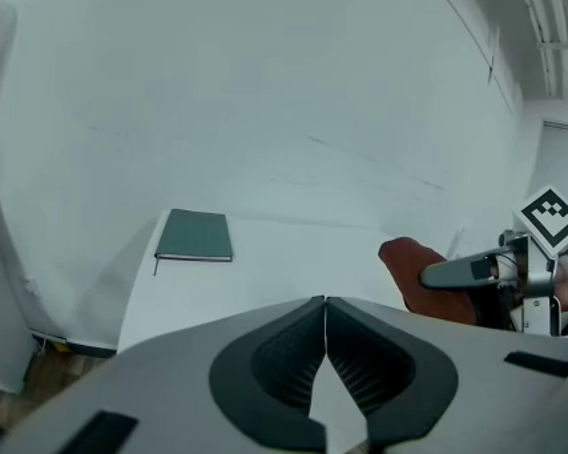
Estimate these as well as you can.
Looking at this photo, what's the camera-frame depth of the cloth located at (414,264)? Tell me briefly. Around 215 mm.
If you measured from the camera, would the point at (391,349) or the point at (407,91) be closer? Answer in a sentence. The nearer one is the point at (391,349).
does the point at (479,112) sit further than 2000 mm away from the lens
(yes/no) No.
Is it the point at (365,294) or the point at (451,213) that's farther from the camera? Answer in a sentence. I'd go with the point at (451,213).
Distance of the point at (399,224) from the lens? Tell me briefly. 1033 mm from the camera.
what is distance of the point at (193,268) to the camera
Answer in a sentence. The depth is 413 mm.
